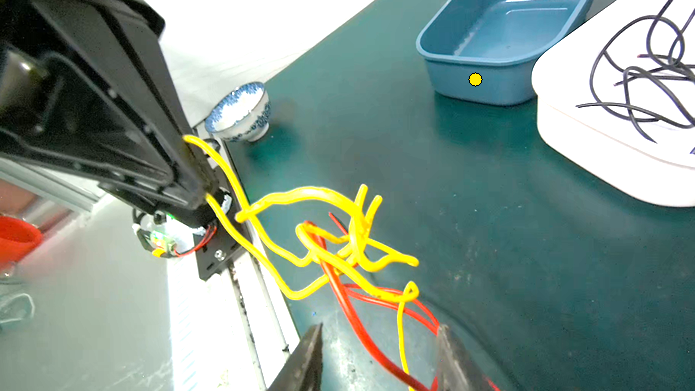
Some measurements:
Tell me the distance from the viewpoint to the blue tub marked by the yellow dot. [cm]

Around 28.7 centimeters

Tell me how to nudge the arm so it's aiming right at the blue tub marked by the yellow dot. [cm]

Right 11.1 centimeters / up 6.4 centimeters

